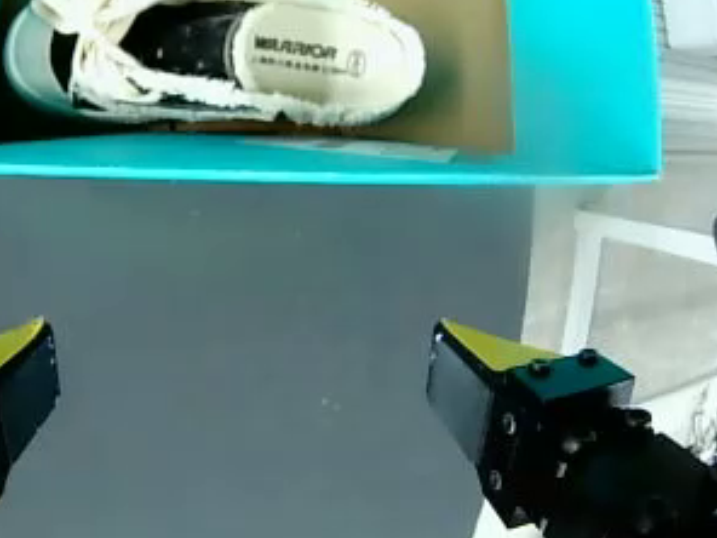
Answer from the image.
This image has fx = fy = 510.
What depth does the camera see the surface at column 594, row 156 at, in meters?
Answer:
About 0.284 meters
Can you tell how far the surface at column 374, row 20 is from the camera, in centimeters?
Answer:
About 27.7 centimeters
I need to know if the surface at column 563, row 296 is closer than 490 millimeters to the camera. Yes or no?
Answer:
No
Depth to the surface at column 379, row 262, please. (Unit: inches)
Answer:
About 14.6 inches
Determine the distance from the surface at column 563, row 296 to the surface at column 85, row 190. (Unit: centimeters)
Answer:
About 91.7 centimeters
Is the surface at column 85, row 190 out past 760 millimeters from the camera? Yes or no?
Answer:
No
